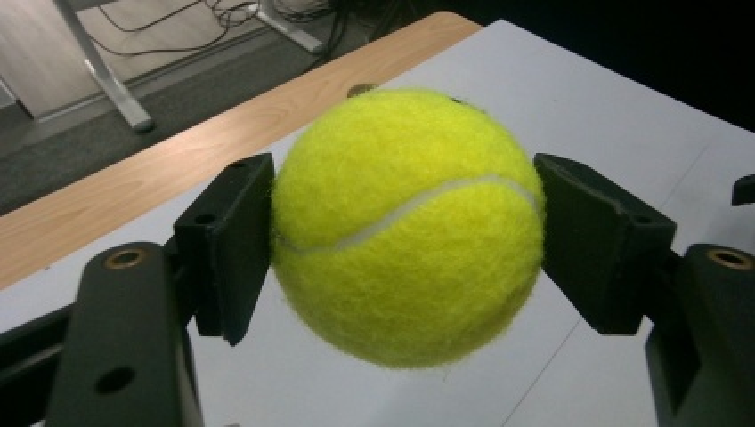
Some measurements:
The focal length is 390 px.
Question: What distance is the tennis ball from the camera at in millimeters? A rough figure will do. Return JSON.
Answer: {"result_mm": 61}

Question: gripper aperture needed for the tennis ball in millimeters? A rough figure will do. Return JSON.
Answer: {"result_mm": 52}

